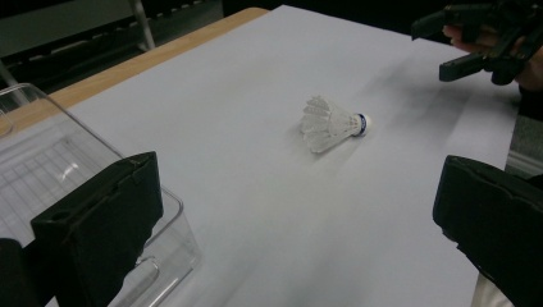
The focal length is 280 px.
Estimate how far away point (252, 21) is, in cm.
58.6
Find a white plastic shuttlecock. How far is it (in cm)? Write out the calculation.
Location: (331, 124)
Edges: (322, 151), (340, 109)
Span in the image = sqrt((340 - 322)**2 + (151 - 109)**2) = 46 px
Real span ~ 5.1 cm
Depth = focal length * real span / span in the image = 280 * 5.1 / 46 = 31.0 cm
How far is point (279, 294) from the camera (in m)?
0.217
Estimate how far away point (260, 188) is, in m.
0.288
